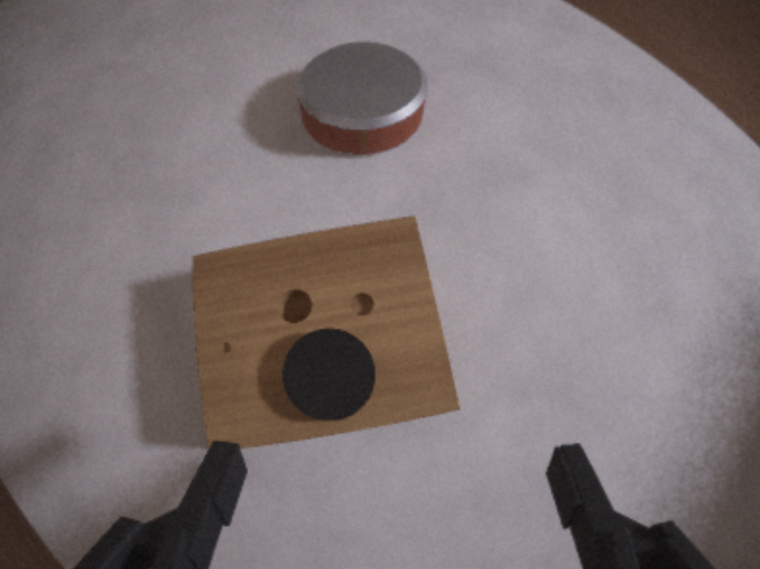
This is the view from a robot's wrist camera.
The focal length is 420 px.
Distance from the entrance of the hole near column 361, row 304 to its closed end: 4 mm
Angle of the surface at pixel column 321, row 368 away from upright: 90 deg
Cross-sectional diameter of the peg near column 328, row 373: 39 mm
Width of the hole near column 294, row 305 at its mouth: 16 mm
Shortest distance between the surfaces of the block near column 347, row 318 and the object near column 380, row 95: 69 mm
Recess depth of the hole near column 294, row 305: 12 mm
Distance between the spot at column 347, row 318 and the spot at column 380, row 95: 144 mm
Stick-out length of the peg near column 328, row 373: 9 mm
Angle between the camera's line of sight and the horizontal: 70 deg
